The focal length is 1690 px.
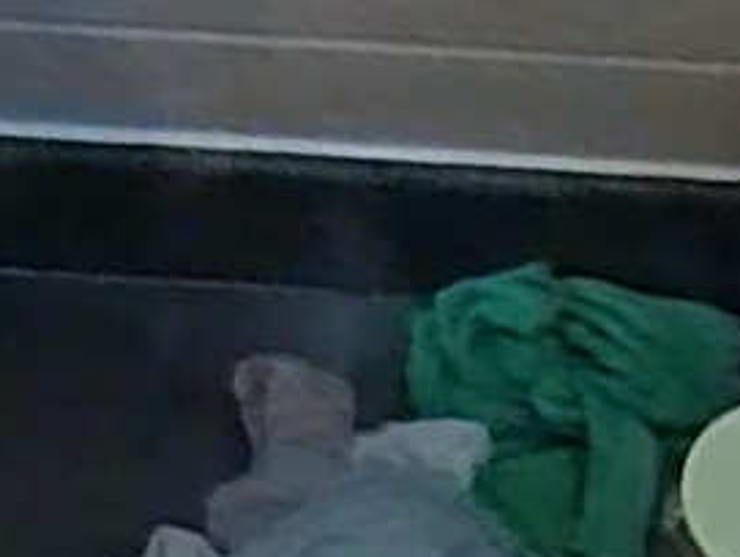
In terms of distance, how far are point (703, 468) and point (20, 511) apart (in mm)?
302

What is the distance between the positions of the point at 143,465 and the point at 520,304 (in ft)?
0.627

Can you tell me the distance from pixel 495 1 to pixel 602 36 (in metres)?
0.050

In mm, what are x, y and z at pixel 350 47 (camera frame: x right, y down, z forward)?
(-8, -93, 692)

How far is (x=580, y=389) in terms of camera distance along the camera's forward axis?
0.792 metres

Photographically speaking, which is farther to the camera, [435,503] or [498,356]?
[498,356]

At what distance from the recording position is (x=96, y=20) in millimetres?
674

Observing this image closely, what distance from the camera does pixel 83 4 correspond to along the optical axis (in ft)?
2.178

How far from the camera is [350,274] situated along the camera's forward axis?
0.811m

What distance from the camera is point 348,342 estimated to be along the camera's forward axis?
820mm

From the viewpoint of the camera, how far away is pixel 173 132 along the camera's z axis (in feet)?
2.415

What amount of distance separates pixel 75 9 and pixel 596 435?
307 millimetres

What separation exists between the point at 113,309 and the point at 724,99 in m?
0.296

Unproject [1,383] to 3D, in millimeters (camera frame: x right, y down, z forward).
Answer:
(-175, 50, 793)

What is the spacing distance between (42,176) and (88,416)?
115mm

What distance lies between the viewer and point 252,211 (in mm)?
781

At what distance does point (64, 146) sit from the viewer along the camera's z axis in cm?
74.1

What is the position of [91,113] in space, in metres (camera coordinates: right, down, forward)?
(-0.119, -0.071, 0.723)

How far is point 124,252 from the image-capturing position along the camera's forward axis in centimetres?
80.1
